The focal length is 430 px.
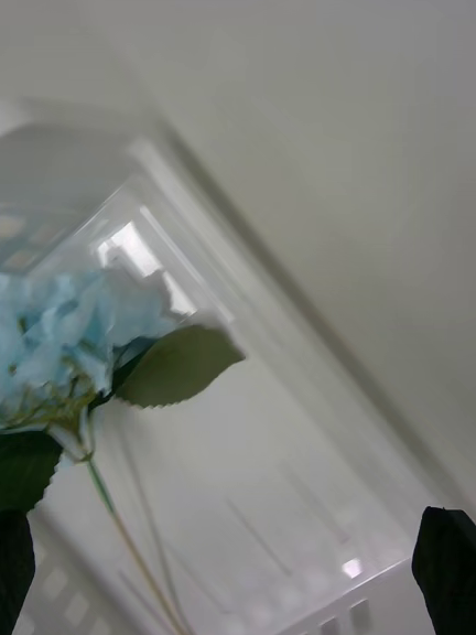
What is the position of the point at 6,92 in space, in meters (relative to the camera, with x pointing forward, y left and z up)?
(0.289, 0.161, 0.157)

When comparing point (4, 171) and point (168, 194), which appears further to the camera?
point (168, 194)

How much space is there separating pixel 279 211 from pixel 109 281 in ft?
0.405

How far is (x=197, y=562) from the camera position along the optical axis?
0.321 metres

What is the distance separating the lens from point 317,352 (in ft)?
0.969

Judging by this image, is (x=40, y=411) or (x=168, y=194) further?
(x=40, y=411)

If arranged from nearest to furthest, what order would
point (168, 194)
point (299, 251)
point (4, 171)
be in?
1. point (4, 171)
2. point (168, 194)
3. point (299, 251)

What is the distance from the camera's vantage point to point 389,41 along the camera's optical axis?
258 millimetres

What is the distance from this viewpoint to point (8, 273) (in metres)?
0.280

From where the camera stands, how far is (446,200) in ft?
0.887

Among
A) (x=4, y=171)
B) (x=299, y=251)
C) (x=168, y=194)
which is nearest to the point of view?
(x=4, y=171)

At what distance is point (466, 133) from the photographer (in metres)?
0.263

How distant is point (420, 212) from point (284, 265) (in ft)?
0.299

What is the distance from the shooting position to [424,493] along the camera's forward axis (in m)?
0.301

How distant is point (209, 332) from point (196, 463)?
0.096 meters

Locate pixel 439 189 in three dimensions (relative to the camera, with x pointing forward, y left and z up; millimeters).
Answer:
(270, -125, 80)

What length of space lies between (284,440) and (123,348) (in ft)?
0.415

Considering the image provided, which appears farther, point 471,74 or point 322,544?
point 322,544

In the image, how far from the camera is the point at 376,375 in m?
0.295

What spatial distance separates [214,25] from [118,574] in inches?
15.63

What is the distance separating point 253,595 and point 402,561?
0.358 ft

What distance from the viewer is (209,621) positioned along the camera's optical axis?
32.7cm

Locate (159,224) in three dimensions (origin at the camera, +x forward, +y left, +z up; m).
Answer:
(0.281, 0.052, 0.061)
